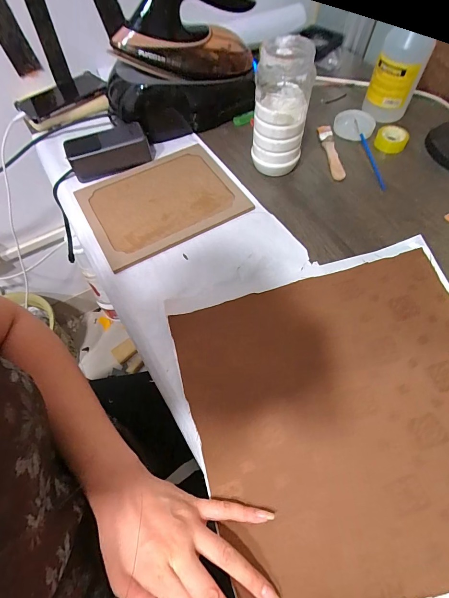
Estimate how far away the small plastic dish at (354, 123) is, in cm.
55.9
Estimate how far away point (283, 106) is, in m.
0.429
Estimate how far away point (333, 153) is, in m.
0.534
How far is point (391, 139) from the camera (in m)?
0.533
